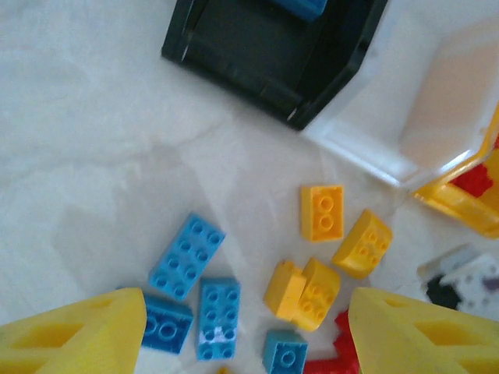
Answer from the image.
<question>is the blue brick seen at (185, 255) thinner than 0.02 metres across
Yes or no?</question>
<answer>No</answer>
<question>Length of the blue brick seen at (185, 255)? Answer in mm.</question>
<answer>64 millimetres</answer>
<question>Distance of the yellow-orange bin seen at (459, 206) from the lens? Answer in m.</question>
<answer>0.286 metres</answer>
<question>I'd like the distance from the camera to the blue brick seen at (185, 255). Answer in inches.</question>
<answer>9.3 inches</answer>
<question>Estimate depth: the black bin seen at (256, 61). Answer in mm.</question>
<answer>259 millimetres</answer>
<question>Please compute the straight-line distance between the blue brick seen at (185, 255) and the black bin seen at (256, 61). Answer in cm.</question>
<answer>17.0 centimetres</answer>
